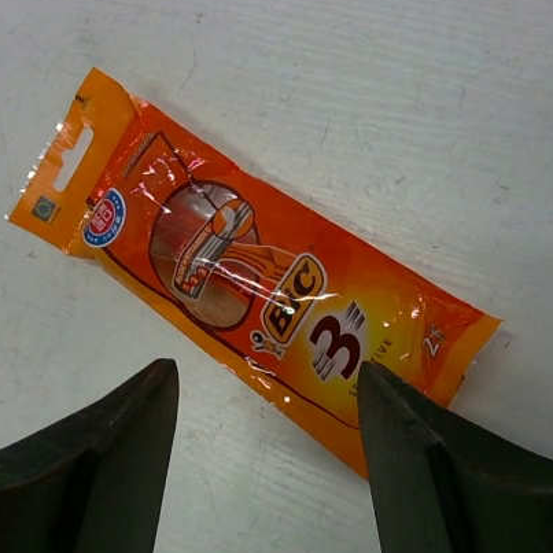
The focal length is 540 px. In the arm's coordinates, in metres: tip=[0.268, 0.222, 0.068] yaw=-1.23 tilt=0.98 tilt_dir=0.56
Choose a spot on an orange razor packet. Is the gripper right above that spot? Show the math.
Orange razor packet: pixel (275, 290)
Spot straight below the gripper: (298, 357)
Error right in the picture: about -0.007 m
Error up in the picture: about 0.024 m
Picture right, in the arm's axes = (cos(yaw), sin(yaw)) = (cos(-1.23), sin(-1.23)) = (0.334, -0.942)
Picture up, in the arm's axes = (-sin(yaw), cos(yaw)) = (0.942, 0.334)
Move = error right * picture right + error up * picture up = -0.007 * (0.334, -0.942) + 0.024 * (0.942, 0.334) = (0.020, 0.015) m
Goal = tip + move = (0.268, 0.222) + (0.020, 0.015) = (0.288, 0.237) m
Length of the move = sqrt(0.020^2 + 0.015^2) = 0.025 m
Lined up (within 0.02 m)? 0.025 >= 0.02, so no
